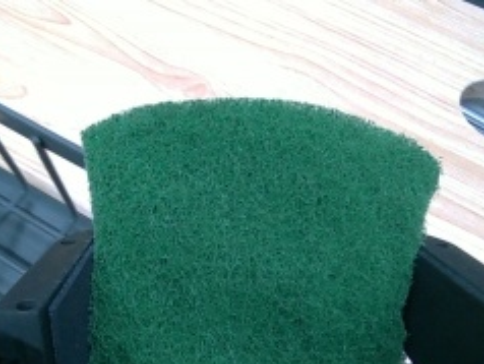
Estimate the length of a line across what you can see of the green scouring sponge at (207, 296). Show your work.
Actual size ~ 6.0 cm
Edges: (91, 289), (402, 308)
Apparent size = sqrt((402 - 91)**2 + (308 - 289)**2) = 312 px
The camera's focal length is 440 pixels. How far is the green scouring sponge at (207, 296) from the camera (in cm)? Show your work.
Depth = focal length * actual size / apparent size = 440 * 6.0 / 312 = 8.5 cm
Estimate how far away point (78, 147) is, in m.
0.14
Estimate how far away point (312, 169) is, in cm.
8.5
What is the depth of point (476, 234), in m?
0.24
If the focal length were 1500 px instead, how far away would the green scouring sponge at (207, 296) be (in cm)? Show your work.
Depth = focal length * actual size / apparent size = 1500 * 6.0 / 312 = 28.8 cm
